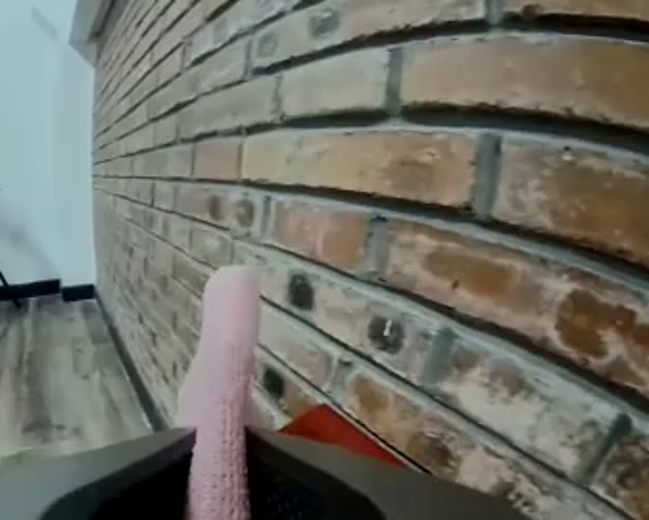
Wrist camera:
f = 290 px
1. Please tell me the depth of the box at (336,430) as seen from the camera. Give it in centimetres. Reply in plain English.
Depth: 19.8 cm.
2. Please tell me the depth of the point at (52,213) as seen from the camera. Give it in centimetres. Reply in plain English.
Depth: 109.1 cm.
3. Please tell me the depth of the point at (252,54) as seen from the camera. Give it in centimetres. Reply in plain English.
Depth: 28.4 cm.
